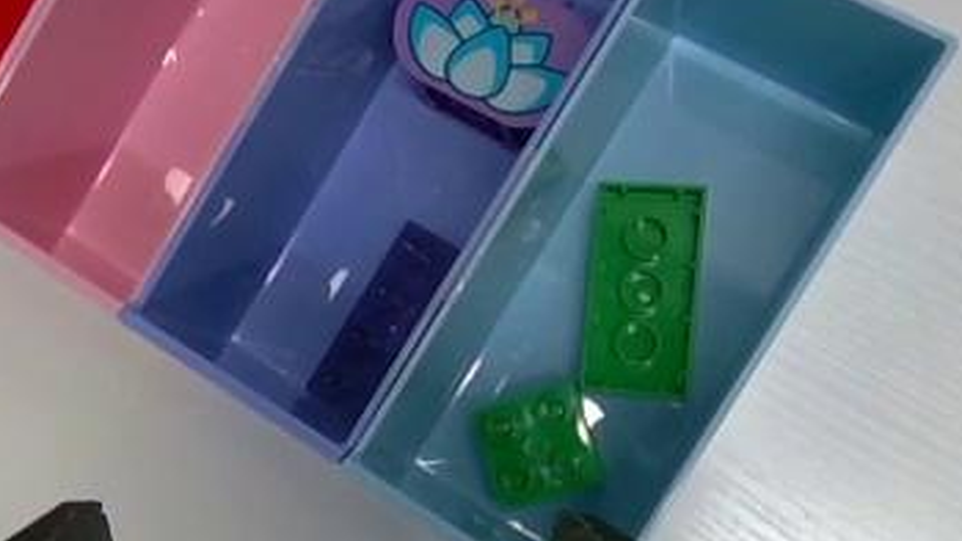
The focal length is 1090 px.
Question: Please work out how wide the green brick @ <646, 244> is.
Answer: ~31 mm.

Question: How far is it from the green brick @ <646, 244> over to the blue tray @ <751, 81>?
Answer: ~61 mm.

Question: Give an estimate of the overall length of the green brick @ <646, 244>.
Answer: ~62 mm.

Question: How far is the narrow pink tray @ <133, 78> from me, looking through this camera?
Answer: ~372 mm.

